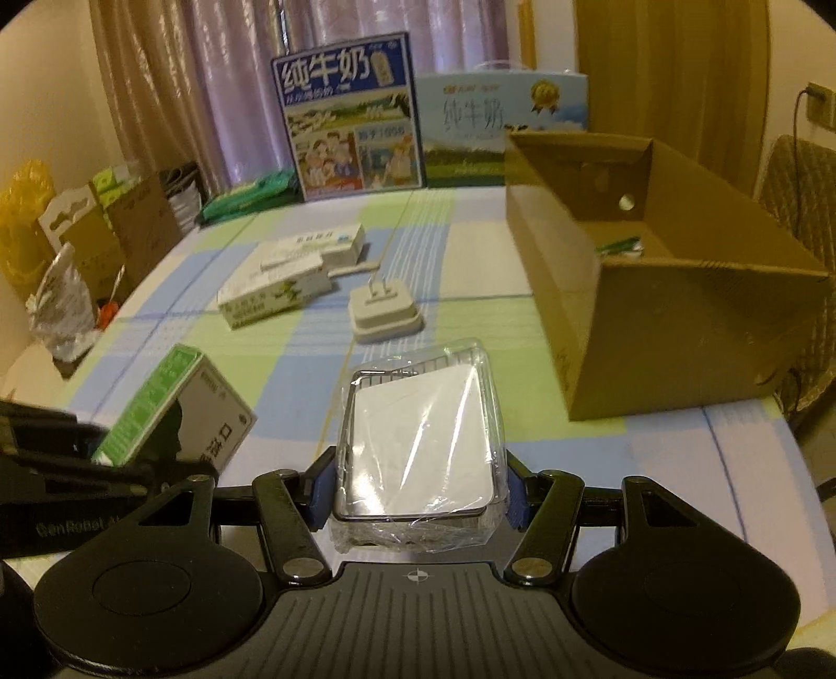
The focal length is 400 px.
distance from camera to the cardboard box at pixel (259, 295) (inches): 15.4
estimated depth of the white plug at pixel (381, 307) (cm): 34.8
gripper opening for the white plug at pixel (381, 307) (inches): 2.3
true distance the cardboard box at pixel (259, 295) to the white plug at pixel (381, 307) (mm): 142
